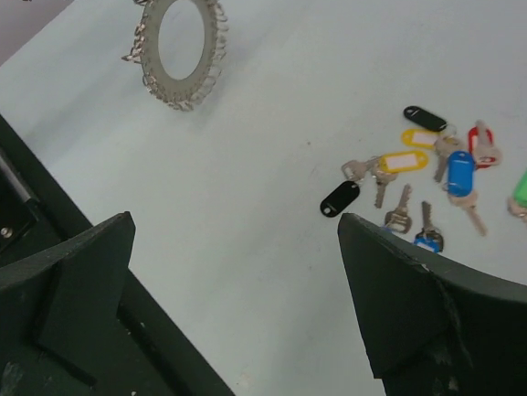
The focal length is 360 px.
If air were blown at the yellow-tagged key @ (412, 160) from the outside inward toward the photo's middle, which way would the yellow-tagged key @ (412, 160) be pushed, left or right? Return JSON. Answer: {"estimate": "left"}
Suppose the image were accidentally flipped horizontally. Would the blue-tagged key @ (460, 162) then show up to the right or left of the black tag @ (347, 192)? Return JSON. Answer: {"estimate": "left"}
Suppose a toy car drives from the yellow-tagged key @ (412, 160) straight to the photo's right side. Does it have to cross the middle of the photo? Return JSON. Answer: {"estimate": "no"}
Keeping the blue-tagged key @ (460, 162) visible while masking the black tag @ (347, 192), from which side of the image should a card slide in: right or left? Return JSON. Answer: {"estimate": "left"}
